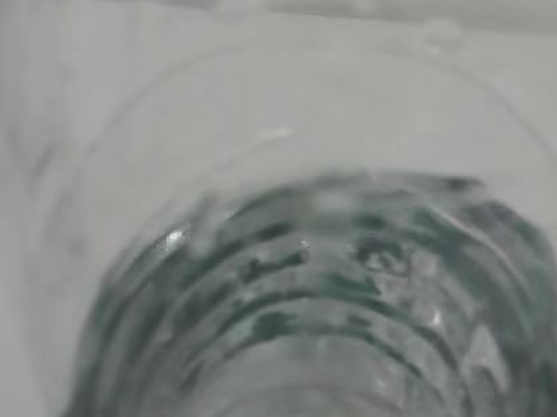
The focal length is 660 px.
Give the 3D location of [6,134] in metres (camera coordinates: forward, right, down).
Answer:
(0.368, -0.144, -0.039)

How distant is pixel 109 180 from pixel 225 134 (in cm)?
5.8

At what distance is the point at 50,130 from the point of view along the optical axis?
14.20 inches

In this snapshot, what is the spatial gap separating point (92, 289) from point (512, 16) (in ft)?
0.86

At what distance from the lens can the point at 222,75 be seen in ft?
1.22

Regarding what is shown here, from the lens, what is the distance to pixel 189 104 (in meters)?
0.35

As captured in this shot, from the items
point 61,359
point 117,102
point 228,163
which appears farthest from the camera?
point 117,102

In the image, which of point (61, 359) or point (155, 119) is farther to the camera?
point (155, 119)

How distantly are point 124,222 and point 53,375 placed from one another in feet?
0.26

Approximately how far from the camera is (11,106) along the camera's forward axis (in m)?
0.40

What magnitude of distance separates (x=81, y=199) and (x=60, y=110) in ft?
0.34

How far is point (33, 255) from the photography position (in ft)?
0.88

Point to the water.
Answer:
(321, 377)

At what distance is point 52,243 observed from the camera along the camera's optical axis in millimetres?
272

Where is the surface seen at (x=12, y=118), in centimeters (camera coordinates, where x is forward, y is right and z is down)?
(38.4, -14.7, -5.0)

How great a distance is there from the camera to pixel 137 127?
13.50 inches

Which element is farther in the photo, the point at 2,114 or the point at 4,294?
the point at 2,114

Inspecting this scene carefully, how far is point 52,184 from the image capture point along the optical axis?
12.32 inches
